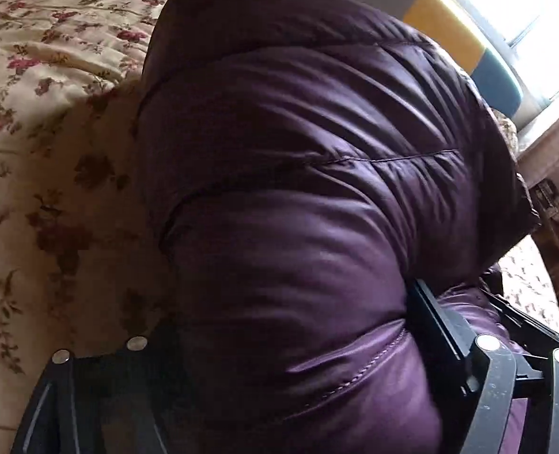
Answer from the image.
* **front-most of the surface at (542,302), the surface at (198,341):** surface at (198,341)
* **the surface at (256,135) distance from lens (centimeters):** 8.0
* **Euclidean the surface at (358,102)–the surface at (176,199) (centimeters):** 6.8
